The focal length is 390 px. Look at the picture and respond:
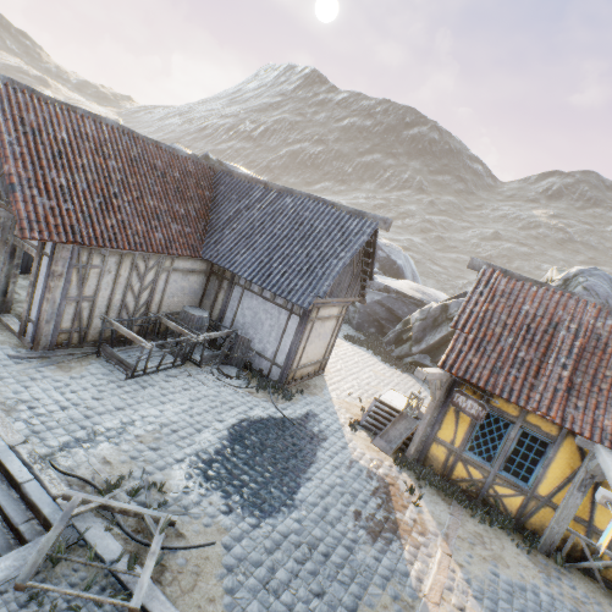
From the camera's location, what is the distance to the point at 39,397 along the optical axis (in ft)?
26.7

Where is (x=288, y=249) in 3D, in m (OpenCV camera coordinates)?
(-0.55, -1.81, 12.35)

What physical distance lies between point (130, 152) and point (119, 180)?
4.56 feet

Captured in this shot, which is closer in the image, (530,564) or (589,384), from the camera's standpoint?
(530,564)

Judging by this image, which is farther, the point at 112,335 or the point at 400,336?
the point at 400,336

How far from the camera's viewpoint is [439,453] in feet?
34.8

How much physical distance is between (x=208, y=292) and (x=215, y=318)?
97 centimetres

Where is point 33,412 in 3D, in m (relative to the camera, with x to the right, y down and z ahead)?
(-5.39, 2.08, 7.67)

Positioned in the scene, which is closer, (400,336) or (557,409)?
(557,409)

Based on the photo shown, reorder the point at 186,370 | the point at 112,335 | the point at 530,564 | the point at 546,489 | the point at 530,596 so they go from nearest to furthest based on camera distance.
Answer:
the point at 530,596 → the point at 530,564 → the point at 546,489 → the point at 112,335 → the point at 186,370

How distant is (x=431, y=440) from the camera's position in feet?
35.0

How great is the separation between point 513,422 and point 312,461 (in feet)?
16.4

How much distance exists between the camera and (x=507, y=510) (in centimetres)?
990

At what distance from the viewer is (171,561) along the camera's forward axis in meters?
5.86

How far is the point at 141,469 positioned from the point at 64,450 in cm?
140

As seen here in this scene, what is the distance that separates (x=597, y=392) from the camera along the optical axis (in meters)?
9.39

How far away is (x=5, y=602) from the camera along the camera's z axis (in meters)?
4.66

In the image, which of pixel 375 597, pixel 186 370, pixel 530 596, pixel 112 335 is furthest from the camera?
pixel 186 370

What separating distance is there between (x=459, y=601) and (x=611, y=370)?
6403mm

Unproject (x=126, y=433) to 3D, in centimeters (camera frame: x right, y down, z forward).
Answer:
(-371, 260, 807)

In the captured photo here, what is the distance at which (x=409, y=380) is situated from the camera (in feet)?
59.3

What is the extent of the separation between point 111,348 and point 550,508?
11491 mm

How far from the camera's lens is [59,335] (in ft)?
32.3
